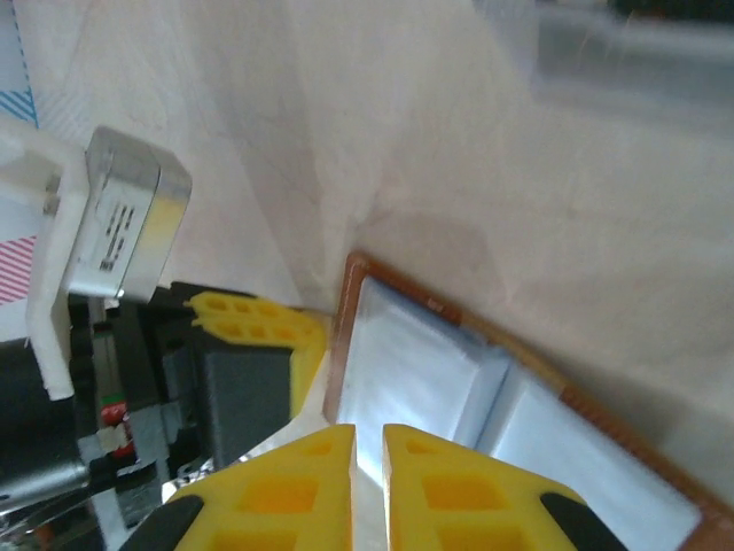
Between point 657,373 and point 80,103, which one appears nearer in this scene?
point 657,373

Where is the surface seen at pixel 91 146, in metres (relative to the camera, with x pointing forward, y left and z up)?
(0.125, 0.075, 0.036)

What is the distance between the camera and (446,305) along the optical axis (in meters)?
0.170

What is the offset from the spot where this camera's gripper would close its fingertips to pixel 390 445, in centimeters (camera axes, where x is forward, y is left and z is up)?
(-1.5, -0.4, 0.6)

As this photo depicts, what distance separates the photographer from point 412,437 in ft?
0.267

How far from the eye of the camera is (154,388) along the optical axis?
0.439ft

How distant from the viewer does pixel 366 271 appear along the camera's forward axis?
193mm

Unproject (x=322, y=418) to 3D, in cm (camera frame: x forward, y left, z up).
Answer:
(25.5, 2.2, -8.0)

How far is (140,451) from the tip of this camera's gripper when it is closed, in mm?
79

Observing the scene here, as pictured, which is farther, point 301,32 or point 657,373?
point 301,32

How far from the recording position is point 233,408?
0.169 meters

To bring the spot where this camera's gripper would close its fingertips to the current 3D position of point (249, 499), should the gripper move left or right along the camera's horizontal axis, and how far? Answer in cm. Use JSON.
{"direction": "left", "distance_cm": 1.8}

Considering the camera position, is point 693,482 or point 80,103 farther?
point 80,103

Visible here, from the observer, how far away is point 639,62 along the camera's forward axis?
111mm

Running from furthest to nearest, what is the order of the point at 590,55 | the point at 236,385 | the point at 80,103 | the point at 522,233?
the point at 80,103 → the point at 236,385 → the point at 522,233 → the point at 590,55

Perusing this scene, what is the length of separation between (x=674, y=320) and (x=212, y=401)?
149mm

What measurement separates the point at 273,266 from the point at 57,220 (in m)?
0.133

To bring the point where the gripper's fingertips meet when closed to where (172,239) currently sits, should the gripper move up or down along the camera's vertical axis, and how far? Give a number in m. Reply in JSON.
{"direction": "up", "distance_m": 0.047}

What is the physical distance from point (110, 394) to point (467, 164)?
13.3cm

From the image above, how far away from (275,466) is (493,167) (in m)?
0.114

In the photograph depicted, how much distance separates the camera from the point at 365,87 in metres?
0.171

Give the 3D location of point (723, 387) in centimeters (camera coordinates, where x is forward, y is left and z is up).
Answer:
(11.9, -9.6, -2.9)

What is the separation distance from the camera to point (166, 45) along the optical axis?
25.7 centimetres

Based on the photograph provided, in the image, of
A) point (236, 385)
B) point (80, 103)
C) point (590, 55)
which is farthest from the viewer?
point (80, 103)

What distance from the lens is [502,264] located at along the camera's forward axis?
0.153 metres

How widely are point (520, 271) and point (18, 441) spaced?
0.165 meters

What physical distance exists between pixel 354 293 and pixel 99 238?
0.343 feet
